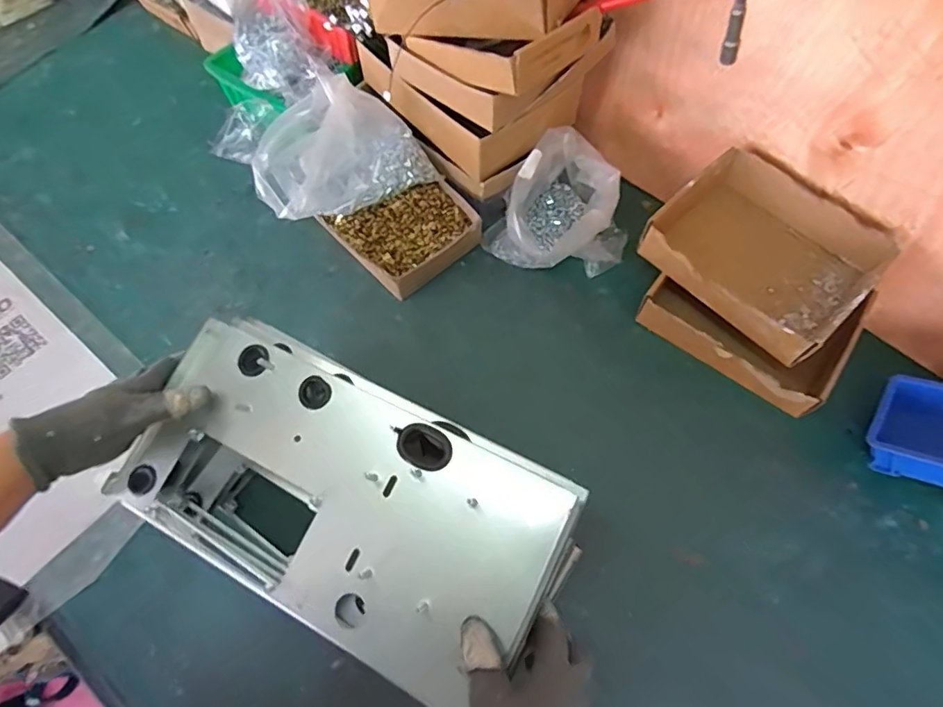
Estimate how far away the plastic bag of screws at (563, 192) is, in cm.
68.5
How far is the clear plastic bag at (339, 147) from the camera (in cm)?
65.9
